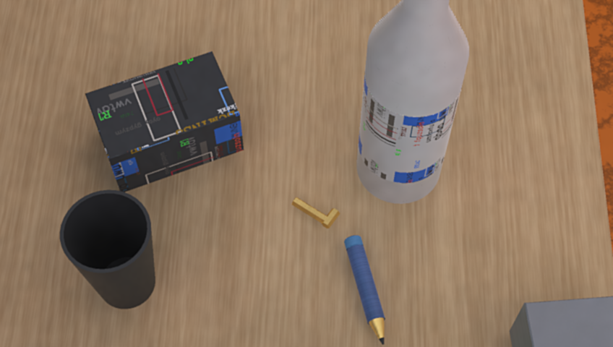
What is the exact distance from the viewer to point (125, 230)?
847 millimetres

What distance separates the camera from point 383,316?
852mm

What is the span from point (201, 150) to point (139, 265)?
6.05 inches

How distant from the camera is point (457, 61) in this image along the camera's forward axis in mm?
748

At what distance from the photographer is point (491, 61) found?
98.5cm

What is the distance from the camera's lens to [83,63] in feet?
3.229

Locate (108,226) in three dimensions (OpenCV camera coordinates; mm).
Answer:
(-162, 43, 841)

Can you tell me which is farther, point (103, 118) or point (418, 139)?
point (103, 118)

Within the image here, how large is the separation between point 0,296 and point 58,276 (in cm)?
5.0

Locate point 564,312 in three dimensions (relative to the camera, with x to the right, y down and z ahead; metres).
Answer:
(0.199, 0.107, 0.793)

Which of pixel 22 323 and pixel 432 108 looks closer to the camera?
pixel 432 108

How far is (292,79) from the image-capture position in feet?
3.201

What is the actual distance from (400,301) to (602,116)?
37.93 inches

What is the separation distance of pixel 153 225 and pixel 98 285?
111 mm

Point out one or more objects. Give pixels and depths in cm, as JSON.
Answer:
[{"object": "marker", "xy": [366, 285], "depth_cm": 86.3}, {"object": "hex key", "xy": [316, 213], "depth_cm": 90.2}]

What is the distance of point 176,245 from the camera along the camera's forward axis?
896mm

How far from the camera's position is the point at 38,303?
0.871 meters

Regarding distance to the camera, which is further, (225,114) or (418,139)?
(225,114)
